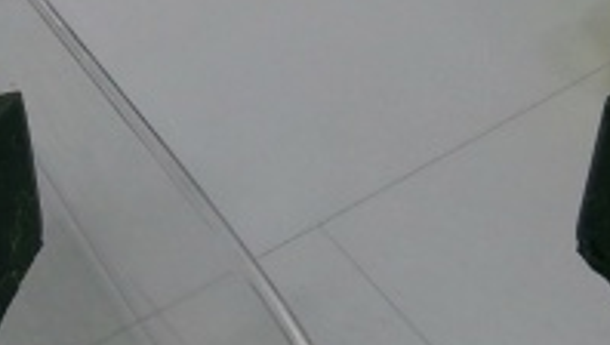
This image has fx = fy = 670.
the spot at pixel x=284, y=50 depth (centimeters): 28.1
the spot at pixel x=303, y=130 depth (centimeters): 25.0
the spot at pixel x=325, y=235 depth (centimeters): 21.8
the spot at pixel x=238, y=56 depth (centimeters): 27.3
